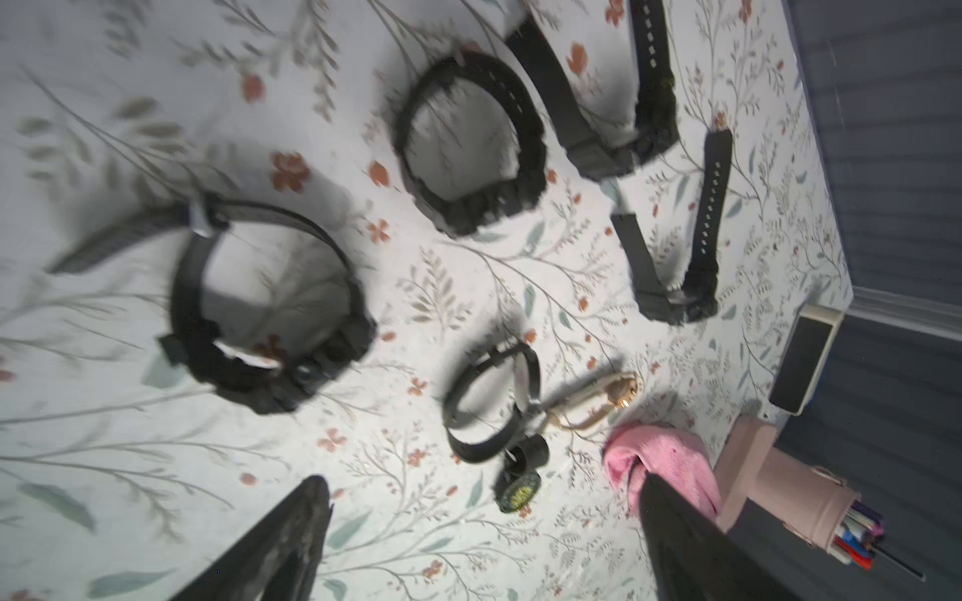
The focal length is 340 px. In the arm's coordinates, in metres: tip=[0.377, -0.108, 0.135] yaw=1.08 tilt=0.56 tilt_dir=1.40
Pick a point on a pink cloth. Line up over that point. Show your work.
Pink cloth: pixel (673, 454)
Going straight down, the gripper lands at: (374, 341)
Gap right in the image ~ 0.258 m
Gap up in the image ~ -0.151 m
Image right, in the arm's axes = (cos(yaw), sin(yaw)) = (cos(1.08), sin(1.08)) = (0.471, 0.882)
Image up, in the arm's axes = (-sin(yaw), cos(yaw)) = (-0.882, 0.471)
Move = gap right * image right + gap up * image up = 0.258 * (0.471, 0.882) + (-0.151) * (-0.882, 0.471) = (0.255, 0.156) m
Goal = tip + move = (0.377, -0.108) + (0.255, 0.156) = (0.632, 0.048) m
Length of the move = sqrt(0.255**2 + 0.156**2) = 0.299 m
Already lined up (within 0.02 m)? 0.299 >= 0.02, so no
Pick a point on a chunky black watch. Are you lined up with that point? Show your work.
Chunky black watch: pixel (272, 391)
Going straight down, the gripper lands at: (374, 341)
Gap right in the image ~ -0.048 m
Gap up in the image ~ 0.007 m, ignoring height (the point only appears below the landing spot because of the viewpoint)
Image right, in the arm's axes = (cos(yaw), sin(yaw)) = (cos(1.08), sin(1.08)) = (0.471, 0.882)
Image up, in the arm's axes = (-sin(yaw), cos(yaw)) = (-0.882, 0.471)
Move = gap right * image right + gap up * image up = -0.048 * (0.471, 0.882) + 0.007 * (-0.882, 0.471) = (-0.029, -0.039) m
Goal = tip + move = (0.377, -0.108) + (-0.029, -0.039) = (0.348, -0.147) m
Length of the move = sqrt((-0.029)**2 + (-0.039)**2) = 0.049 m
Lined up (within 0.02 m)? 0.049 >= 0.02, so no
